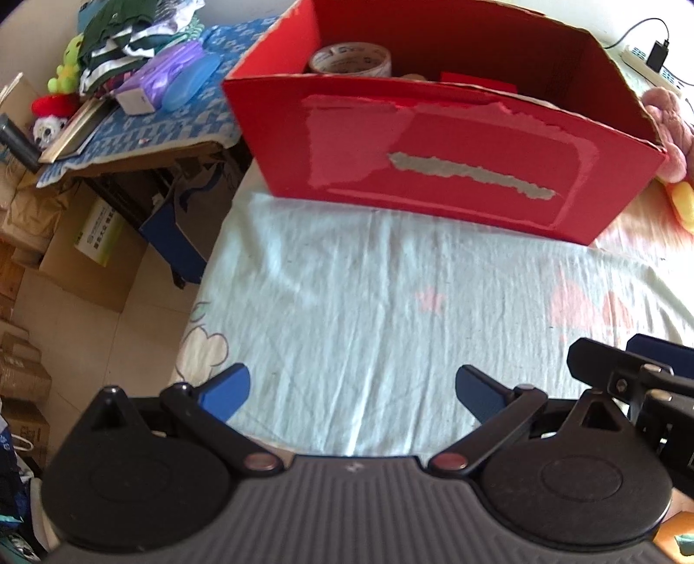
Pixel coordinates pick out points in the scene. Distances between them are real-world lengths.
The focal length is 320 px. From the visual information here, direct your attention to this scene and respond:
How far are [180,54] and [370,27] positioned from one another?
35.1cm

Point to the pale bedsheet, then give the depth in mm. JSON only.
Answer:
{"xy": [369, 304], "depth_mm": 230}

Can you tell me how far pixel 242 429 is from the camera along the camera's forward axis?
0.667 feet

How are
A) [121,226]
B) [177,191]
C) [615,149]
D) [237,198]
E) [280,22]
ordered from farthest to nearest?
1. [121,226]
2. [177,191]
3. [237,198]
4. [280,22]
5. [615,149]

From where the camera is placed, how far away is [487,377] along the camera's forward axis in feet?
0.37

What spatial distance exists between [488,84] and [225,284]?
0.31 metres

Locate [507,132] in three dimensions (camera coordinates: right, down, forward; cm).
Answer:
(8.6, -8.8, 15.4)

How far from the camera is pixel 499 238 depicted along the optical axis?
24.0cm

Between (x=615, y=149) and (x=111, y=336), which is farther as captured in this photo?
(x=111, y=336)

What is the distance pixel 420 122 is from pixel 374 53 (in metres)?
0.19

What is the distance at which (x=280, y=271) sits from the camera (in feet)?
0.80

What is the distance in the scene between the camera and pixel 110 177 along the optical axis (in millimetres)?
657

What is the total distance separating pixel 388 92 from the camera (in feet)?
0.49

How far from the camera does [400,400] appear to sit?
204mm

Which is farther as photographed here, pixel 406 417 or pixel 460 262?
pixel 460 262

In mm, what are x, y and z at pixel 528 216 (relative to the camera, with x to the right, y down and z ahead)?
(132, -56, 219)

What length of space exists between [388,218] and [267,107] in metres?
0.13

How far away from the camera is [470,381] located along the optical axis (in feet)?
0.39
